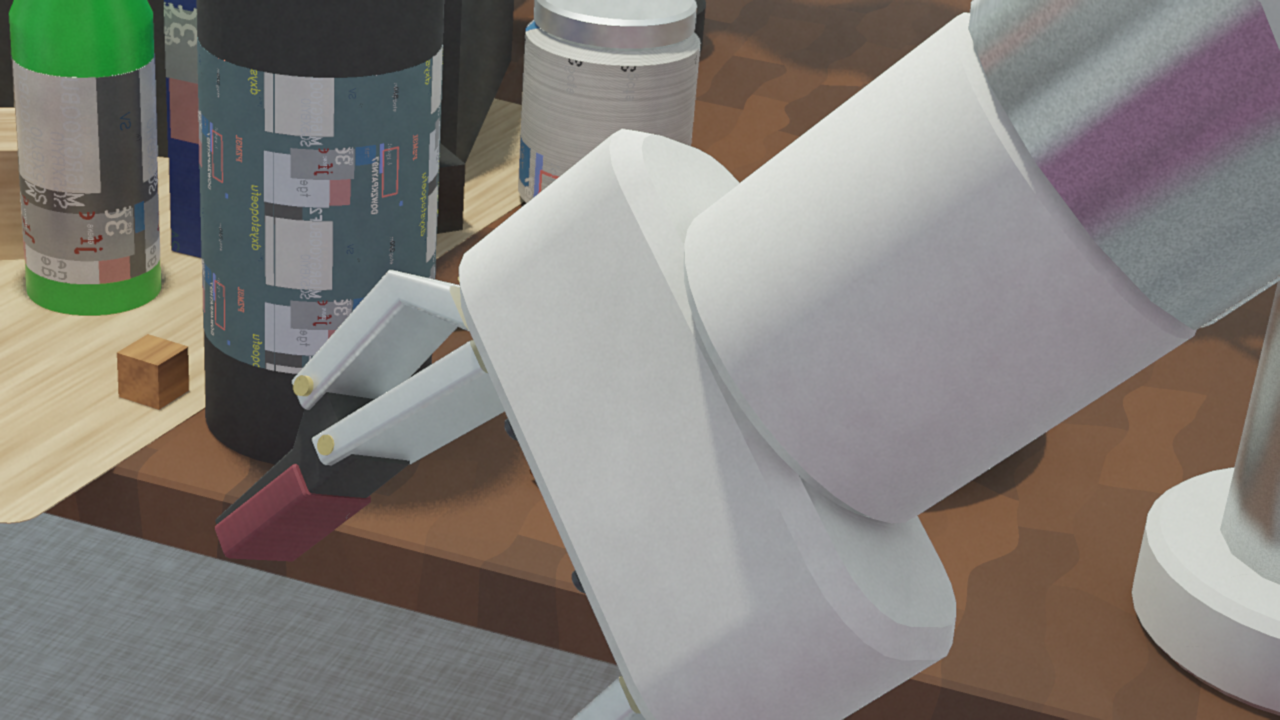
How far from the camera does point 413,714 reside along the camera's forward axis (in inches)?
67.20

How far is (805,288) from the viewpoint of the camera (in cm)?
35.9

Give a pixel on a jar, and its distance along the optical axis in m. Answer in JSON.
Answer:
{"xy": [603, 80], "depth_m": 0.970}

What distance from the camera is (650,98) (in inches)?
38.53

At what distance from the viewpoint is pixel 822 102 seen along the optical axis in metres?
1.20

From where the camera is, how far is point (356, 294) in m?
0.76

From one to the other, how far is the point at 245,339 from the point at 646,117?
27.7 centimetres

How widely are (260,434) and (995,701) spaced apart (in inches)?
11.37

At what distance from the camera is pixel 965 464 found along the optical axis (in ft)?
1.22

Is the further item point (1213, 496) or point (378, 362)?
point (1213, 496)

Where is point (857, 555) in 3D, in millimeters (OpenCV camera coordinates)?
(38, 35, 372)

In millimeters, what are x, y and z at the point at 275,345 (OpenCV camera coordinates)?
(-133, -5, 769)

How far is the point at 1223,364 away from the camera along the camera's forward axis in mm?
933

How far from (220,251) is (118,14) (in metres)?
0.14

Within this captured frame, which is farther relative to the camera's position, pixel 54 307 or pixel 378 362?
pixel 54 307

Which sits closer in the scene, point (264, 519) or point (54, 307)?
point (264, 519)

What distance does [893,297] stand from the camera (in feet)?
1.15

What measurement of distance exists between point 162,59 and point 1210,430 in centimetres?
52.6
